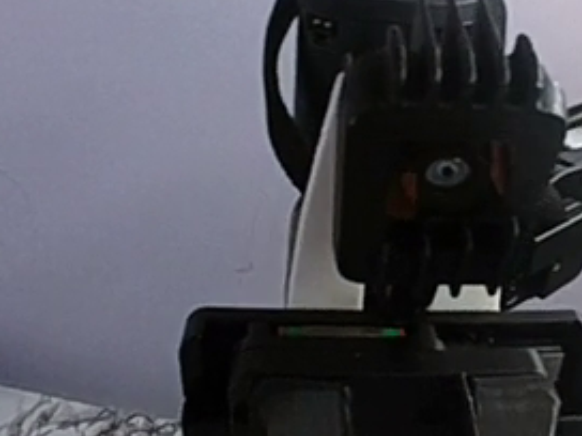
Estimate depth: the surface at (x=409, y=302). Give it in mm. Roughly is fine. From the viewpoint of this photo, the surface at (x=409, y=302) is 163 mm away.
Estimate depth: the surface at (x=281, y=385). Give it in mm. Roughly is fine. From the viewpoint of this photo, the surface at (x=281, y=385) is 151 mm away.
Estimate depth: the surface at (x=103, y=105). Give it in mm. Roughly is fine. From the viewpoint of this photo, the surface at (x=103, y=105) is 714 mm away.
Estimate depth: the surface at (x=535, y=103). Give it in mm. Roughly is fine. From the viewpoint of this photo, the surface at (x=535, y=103) is 108 mm away.
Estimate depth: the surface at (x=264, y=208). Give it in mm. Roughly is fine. From the viewpoint of this photo, the surface at (x=264, y=208) is 736 mm away.
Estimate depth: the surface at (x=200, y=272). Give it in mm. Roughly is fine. From the viewpoint of this photo, the surface at (x=200, y=272) is 769 mm away.
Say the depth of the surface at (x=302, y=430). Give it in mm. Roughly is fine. Measured from the camera, the surface at (x=302, y=430) is 143 mm away.
